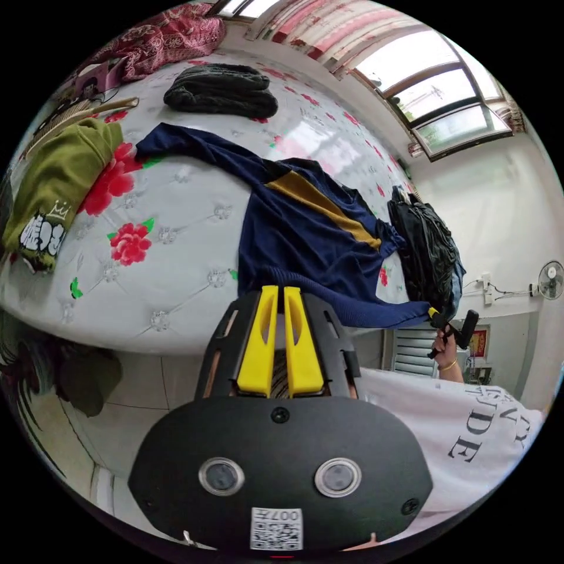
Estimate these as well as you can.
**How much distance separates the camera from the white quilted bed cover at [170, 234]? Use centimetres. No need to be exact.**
The depth is 25 centimetres.

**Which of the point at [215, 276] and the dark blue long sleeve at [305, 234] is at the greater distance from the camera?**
The dark blue long sleeve at [305, 234] is more distant.

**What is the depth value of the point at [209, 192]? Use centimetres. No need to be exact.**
About 30 centimetres from the camera.

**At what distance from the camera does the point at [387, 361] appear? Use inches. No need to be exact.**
I'd say 74 inches.

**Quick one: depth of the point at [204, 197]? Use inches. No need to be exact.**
11 inches from the camera.

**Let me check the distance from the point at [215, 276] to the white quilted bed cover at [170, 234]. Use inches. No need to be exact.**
It's about 5 inches.

